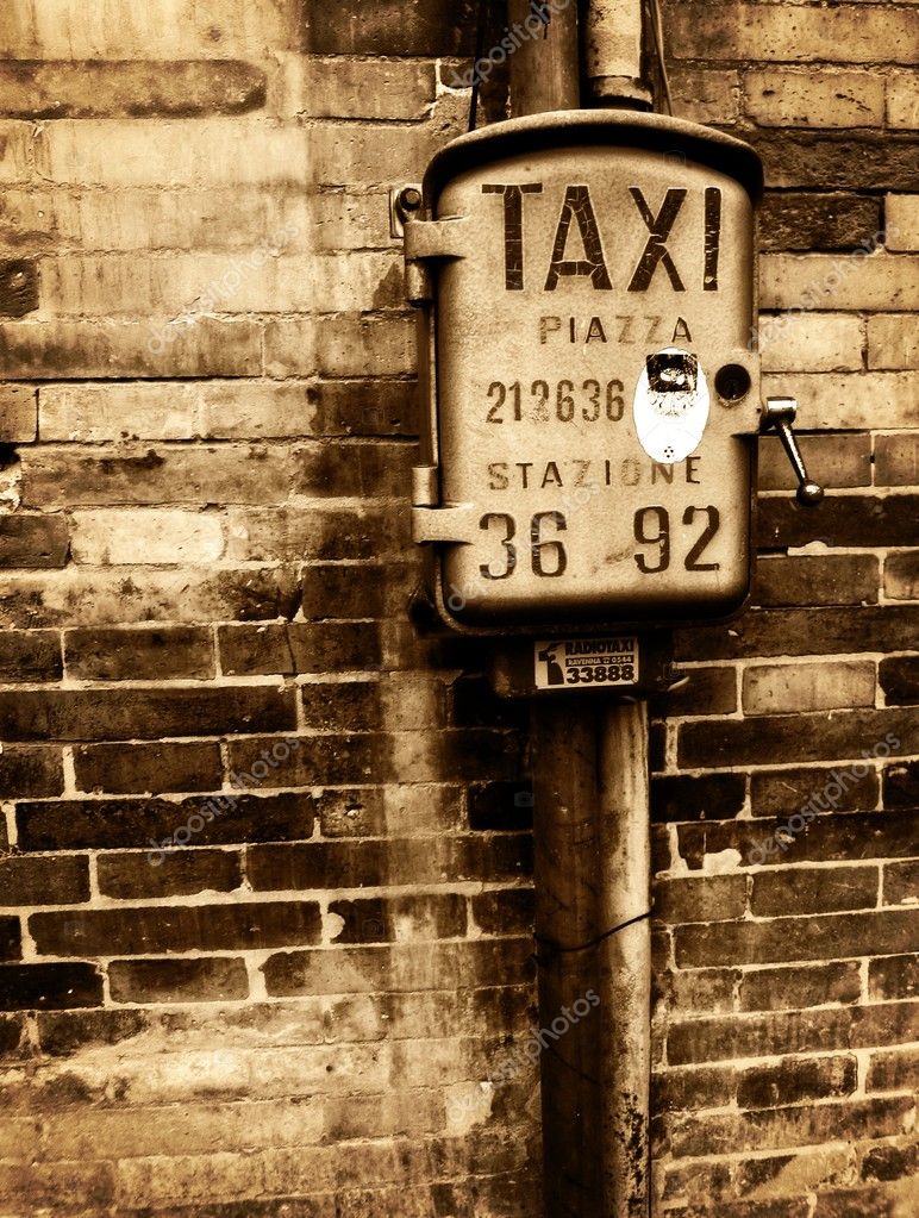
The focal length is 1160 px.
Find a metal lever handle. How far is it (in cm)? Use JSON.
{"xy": [782, 426], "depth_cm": 91.4}
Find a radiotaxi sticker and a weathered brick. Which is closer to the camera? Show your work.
Radiotaxi sticker: at (586, 663), depth ≈ 92.7 cm
Weathered brick: at (162, 823), depth ≈ 105.8 cm
Comparison: 92.7 < 105.8
Answer: radiotaxi sticker
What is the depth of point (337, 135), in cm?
101.1
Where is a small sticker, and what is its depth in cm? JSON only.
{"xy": [670, 406], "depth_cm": 86.4}
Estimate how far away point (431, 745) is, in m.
1.069
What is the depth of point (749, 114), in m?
1.028
